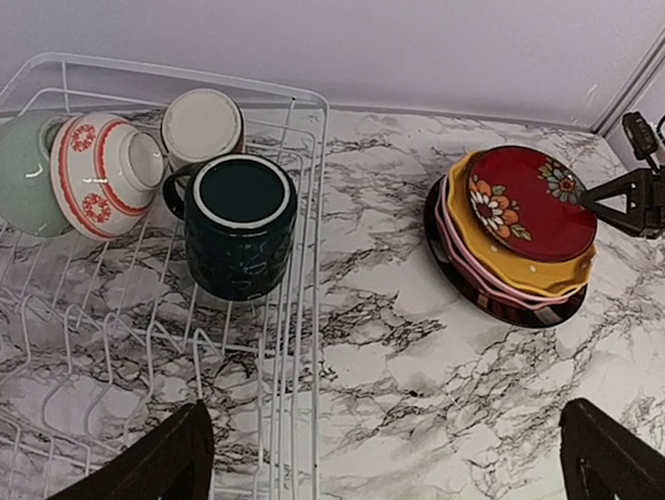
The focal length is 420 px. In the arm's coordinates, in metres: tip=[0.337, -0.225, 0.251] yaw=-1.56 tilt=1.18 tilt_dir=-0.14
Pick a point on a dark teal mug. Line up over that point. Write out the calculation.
Dark teal mug: at (237, 221)
Where the gripper would land: (279, 489)
Gap right in the image ≈ -0.058 m
Gap up in the image ≈ 0.153 m
Image right, in the arm's axes = (cos(yaw), sin(yaw)) = (cos(-1.56), sin(-1.56)) = (0.011, -1.000)
Image up, in the arm's axes = (-sin(yaw), cos(yaw)) = (1.000, 0.011)
Move = gap right × image right + gap up × image up = -0.058 × (0.011, -1.000) + 0.153 × (1.000, 0.011) = (0.152, 0.060) m
New position = tip + move = (0.337, -0.225) + (0.152, 0.060) = (0.489, -0.165) m
Distance to move = √(0.152² + 0.060²) = 0.163 m
Lined up before the move (within 0.02 m)? 0.163 ≥ 0.02, so no
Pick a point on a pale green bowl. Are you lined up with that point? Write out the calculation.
Pale green bowl: at (16, 170)
Where the gripper would land: (279, 489)
Gap right in the image ≈ -0.256 m
Gap up in the image ≈ 0.169 m
Image right, in the arm's axes = (cos(yaw), sin(yaw)) = (cos(-1.56), sin(-1.56)) = (0.011, -1.000)
Image up, in the arm's axes = (-sin(yaw), cos(yaw)) = (1.000, 0.011)
Move = gap right × image right + gap up × image up = -0.256 × (0.011, -1.000) + 0.169 × (1.000, 0.011) = (0.166, 0.258) m
New position = tip + move = (0.337, -0.225) + (0.166, 0.258) = (0.503, 0.033) m
Distance to move = √(0.166² + 0.258²) = 0.307 m
Lined up (within 0.02 m)? 0.307 ≥ 0.02, so no
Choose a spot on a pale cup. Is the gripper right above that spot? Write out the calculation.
Pale cup: at (201, 126)
Where the gripper would land: (279, 489)
Gap right in the image ≈ -0.108 m
Gap up in the image ≈ 0.232 m
Image right, in the arm's axes = (cos(yaw), sin(yaw)) = (cos(-1.56), sin(-1.56)) = (0.011, -1.000)
Image up, in the arm's axes = (-sin(yaw), cos(yaw)) = (1.000, 0.011)
Move = gap right × image right + gap up × image up = -0.108 × (0.011, -1.000) + 0.232 × (1.000, 0.011) = (0.231, 0.111) m
New position = tip + move = (0.337, -0.225) + (0.231, 0.111) = (0.568, -0.114) m
Distance to move = √(0.231² + 0.111²) = 0.256 m
Lined up (within 0.02 m)? 0.256 ≥ 0.02, so no
